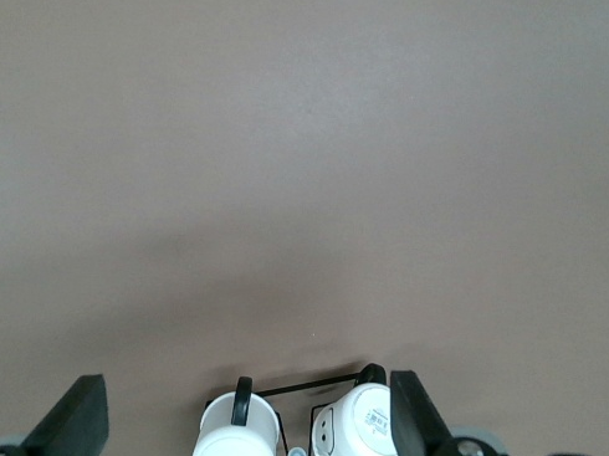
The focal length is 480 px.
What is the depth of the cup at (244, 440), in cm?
51.7
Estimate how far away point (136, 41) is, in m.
0.58
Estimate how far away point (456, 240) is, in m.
0.62
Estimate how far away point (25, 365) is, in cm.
62.5
